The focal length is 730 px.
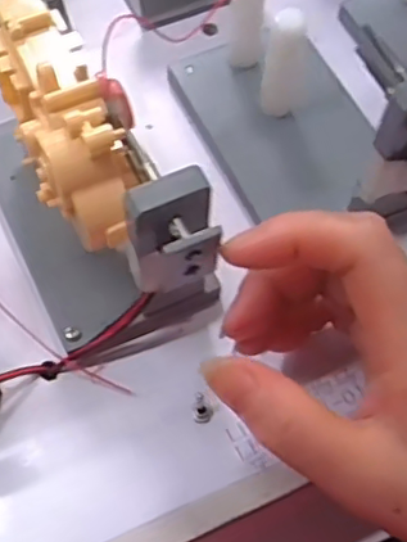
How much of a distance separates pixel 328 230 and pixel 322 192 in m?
0.101

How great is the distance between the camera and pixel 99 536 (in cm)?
26.1

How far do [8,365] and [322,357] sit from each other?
12.8 cm

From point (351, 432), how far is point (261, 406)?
0.098ft

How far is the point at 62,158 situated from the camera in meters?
0.250

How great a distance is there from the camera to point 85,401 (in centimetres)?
28.5

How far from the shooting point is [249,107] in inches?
13.66

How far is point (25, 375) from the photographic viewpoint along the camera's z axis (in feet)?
0.954

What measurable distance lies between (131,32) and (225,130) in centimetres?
8.7

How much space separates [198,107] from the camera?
35.1 cm

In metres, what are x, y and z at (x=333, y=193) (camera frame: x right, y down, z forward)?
(0.055, -0.032, 0.322)

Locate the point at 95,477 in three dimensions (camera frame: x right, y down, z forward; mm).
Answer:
(-41, 79, 271)

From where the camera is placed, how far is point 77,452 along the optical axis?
0.275 meters

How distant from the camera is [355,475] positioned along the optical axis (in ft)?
0.740

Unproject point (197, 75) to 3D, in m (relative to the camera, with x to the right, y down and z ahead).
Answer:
(-0.004, -0.092, 0.359)

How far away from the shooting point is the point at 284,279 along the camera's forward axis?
0.250 meters

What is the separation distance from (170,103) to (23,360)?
0.147 meters

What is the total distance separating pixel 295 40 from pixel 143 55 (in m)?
0.099
